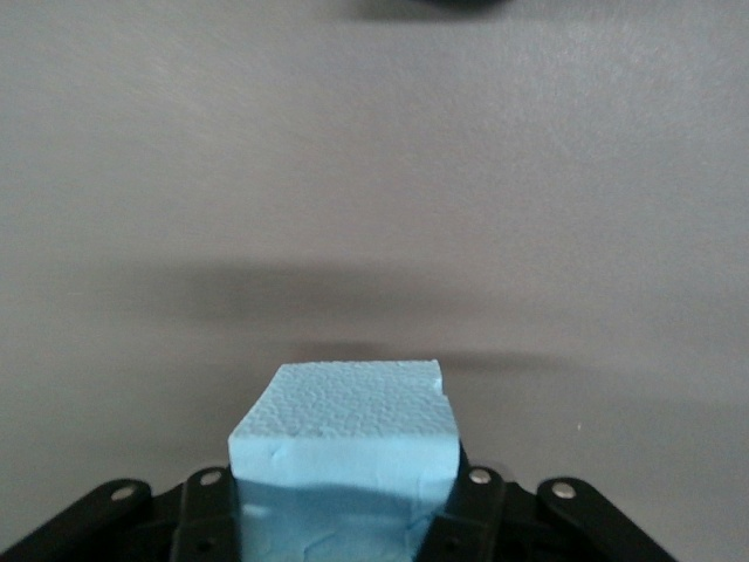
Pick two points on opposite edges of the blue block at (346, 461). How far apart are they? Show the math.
Real size ≈ 6.0 cm
Edge pixels: (231, 463), (458, 460)
Size in pixels = sqrt((458 - 231)^2 + (463 - 460)^2) = 227 px
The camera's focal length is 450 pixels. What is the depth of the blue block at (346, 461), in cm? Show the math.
Distance = focal length * real size / size in pixels = 450 * 6.0 / 227 = 11.9 cm
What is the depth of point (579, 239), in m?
0.214
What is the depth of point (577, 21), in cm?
19.6
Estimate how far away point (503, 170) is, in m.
0.212
